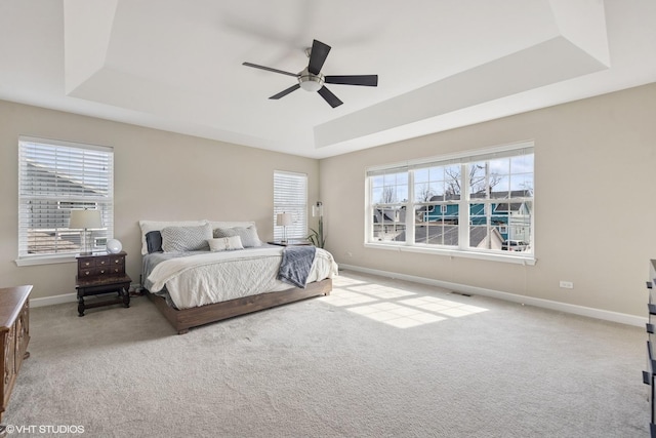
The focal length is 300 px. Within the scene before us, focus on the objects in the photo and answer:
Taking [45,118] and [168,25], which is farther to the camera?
[45,118]

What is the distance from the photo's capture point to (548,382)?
215cm

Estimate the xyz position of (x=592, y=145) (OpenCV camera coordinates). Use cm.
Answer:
(311, -87, 349)

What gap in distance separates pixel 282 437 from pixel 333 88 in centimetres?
376

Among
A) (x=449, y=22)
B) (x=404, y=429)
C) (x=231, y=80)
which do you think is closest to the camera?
(x=404, y=429)

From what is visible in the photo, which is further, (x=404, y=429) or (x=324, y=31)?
(x=324, y=31)

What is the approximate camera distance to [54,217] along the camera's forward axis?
3.99 meters

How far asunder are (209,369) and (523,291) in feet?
13.1

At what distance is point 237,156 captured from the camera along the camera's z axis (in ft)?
18.9

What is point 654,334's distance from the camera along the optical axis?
161 cm

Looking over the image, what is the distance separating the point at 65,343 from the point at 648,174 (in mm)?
6100

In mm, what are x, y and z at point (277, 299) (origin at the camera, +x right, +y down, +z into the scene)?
(-654, 1030, 3826)

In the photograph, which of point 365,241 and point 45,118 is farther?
point 365,241

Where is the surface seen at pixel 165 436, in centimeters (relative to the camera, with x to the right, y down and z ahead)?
(-89, 119, 162)

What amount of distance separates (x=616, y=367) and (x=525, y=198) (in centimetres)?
233

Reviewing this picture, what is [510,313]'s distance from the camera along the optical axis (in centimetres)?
363

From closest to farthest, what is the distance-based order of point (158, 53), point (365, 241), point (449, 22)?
point (449, 22) → point (158, 53) → point (365, 241)

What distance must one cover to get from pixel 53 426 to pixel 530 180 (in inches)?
206

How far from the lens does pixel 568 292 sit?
3693 mm

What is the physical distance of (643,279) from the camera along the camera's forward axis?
323cm

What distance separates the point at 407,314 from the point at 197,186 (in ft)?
13.2

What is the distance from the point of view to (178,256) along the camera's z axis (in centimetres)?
382

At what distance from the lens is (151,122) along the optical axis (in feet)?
14.5
